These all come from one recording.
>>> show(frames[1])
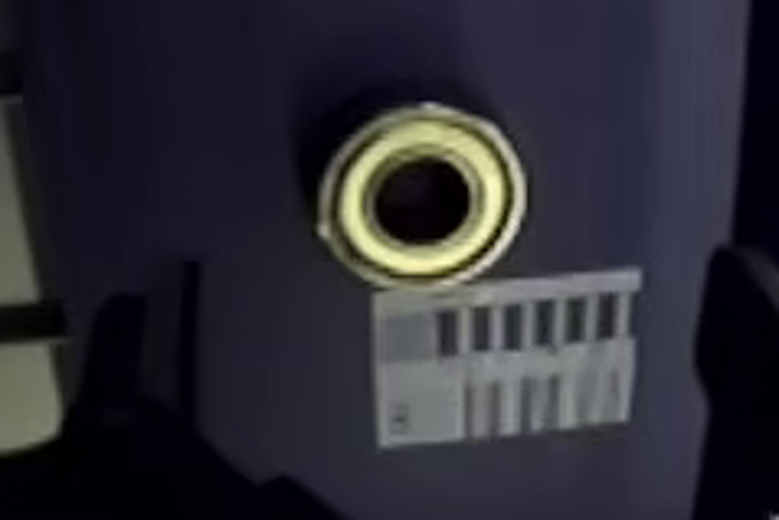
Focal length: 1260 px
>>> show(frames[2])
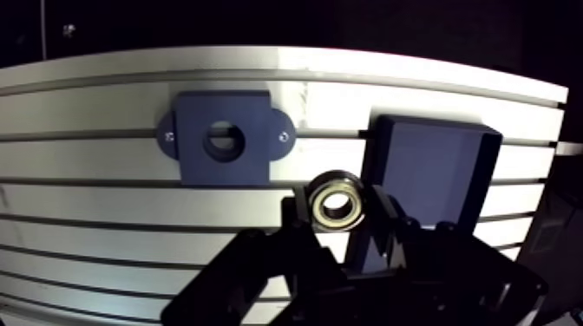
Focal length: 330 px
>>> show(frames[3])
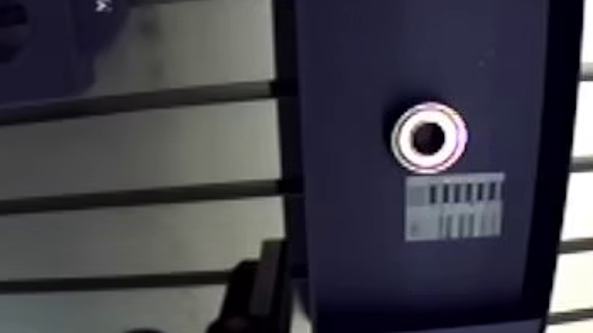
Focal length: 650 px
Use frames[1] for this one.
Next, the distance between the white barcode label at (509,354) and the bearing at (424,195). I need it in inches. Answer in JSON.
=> {"answer_in": 1.6}
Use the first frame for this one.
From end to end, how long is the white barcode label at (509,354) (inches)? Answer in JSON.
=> {"answer_in": 2.0}
